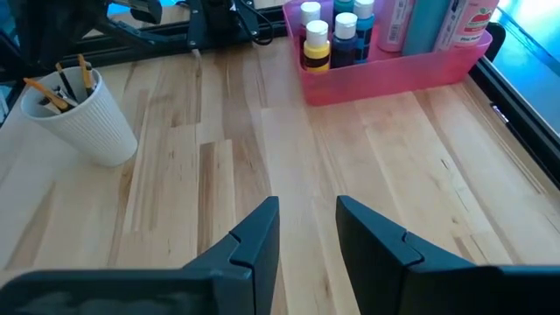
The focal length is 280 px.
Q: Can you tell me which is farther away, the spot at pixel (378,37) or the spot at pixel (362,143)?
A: My answer is the spot at pixel (378,37).
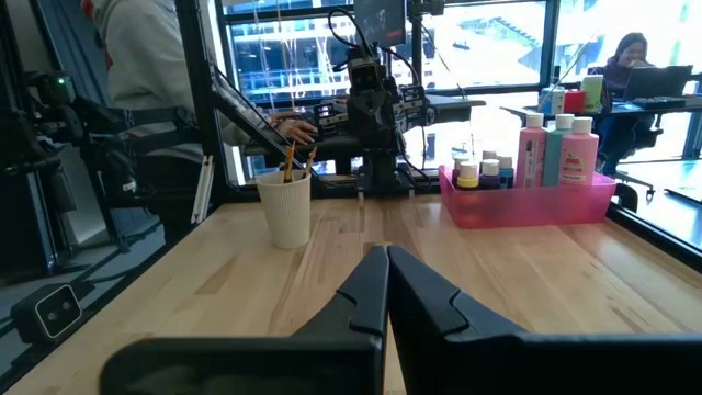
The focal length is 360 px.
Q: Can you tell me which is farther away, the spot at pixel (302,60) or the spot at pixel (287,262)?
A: My answer is the spot at pixel (302,60).
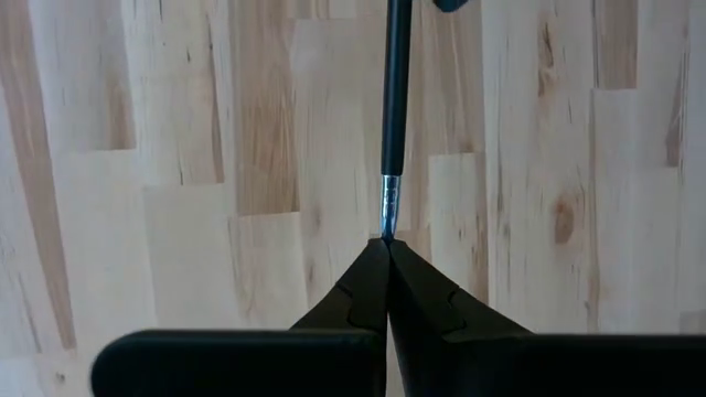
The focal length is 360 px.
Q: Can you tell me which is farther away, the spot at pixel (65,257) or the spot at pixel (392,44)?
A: My answer is the spot at pixel (65,257).
